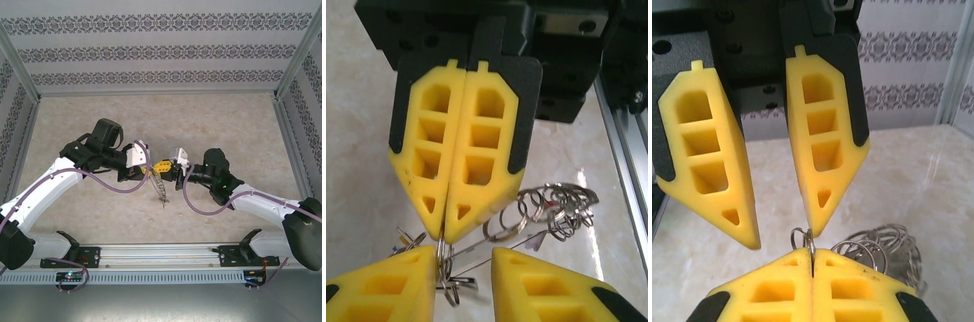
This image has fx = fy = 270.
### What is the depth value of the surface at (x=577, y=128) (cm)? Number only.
37.7

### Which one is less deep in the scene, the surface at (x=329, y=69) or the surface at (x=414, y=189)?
surface at (x=414, y=189)

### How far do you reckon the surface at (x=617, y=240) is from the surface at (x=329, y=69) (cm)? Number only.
51.9

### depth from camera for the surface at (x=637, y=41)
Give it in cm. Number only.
36.3

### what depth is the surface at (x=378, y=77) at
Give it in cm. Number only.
43.4

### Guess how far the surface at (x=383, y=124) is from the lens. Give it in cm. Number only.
39.0

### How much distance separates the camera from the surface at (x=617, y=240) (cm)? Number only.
30.9

